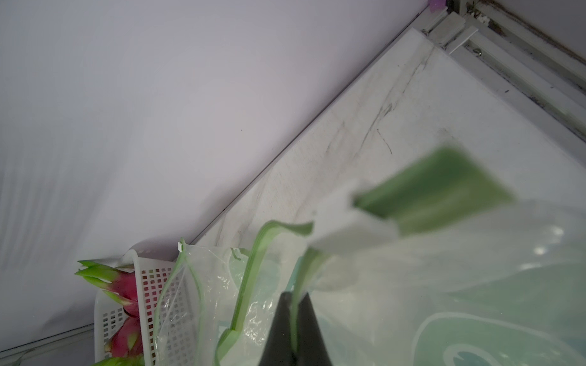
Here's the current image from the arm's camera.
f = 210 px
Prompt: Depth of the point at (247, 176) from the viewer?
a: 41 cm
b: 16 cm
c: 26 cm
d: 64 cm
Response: a

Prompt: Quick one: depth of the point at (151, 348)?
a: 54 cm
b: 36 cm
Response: b

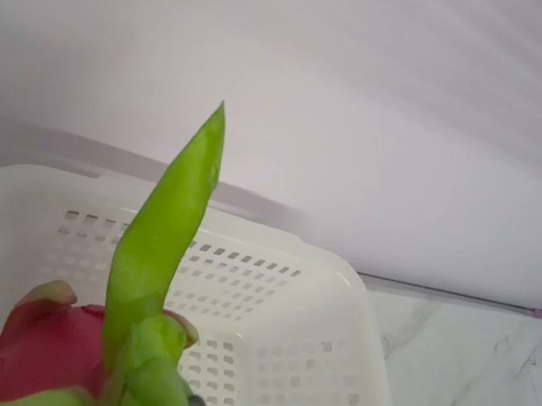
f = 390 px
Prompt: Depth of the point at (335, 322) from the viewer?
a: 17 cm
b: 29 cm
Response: b

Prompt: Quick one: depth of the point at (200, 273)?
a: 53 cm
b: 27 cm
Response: b

